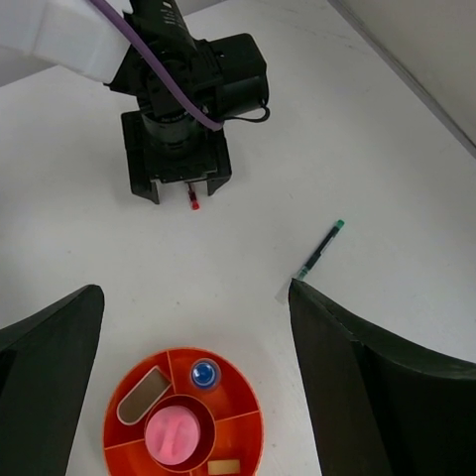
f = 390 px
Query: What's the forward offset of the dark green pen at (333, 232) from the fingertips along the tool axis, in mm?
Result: ~262 mm
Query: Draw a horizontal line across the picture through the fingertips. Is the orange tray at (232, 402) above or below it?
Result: Below
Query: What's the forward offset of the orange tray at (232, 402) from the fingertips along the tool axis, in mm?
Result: ~43 mm
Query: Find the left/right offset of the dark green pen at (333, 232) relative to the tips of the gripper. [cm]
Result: 17.3 cm to the right
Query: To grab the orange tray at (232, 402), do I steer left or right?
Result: Right
